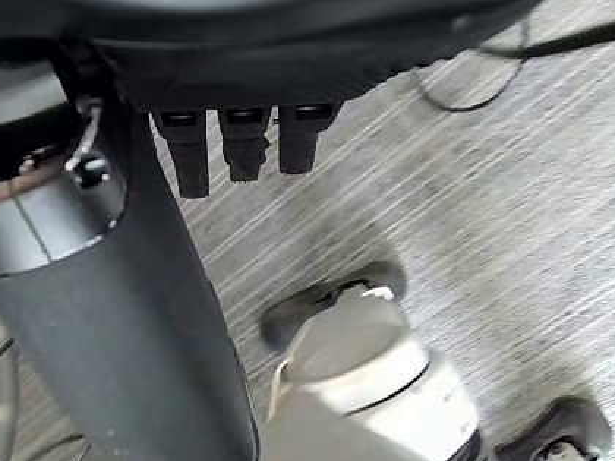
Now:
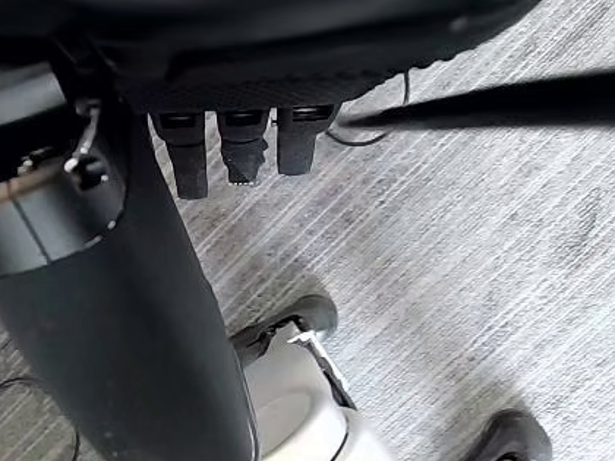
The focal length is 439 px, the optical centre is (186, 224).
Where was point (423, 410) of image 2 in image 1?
[483, 386]
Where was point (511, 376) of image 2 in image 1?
[582, 364]
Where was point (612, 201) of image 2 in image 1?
out of view
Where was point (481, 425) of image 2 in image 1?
[541, 407]
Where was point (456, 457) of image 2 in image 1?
[509, 435]
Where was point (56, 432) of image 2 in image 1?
hidden
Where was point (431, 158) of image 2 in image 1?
[534, 131]
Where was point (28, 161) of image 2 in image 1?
on the gripper
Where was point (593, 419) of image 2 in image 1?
out of view
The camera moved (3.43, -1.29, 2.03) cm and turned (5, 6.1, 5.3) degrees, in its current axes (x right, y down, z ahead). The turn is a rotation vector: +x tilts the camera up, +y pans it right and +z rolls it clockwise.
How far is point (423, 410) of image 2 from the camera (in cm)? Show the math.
Match in image 1: (483, 386)
Lens distortion: small
Without the rotation = (483, 386) rotated by (-5, -6.1, -5.3) degrees = (442, 393)
Parallax in x = 442 − 423 = 19 px
Pixels from centre = 442 − 186 = 256 px
Depth = (focal length × move right − pixels from centre × move ahead) / parallax = (439 × 3.43 − 256 × 2.03) / 19 = (1505.77 − 519.68) / 19 = 986.09 / 19 = 51.9 cm
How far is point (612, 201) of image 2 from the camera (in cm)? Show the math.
Match in image 1: out of view, so can't triangulate
Depth by eye ≈ 48.3 cm
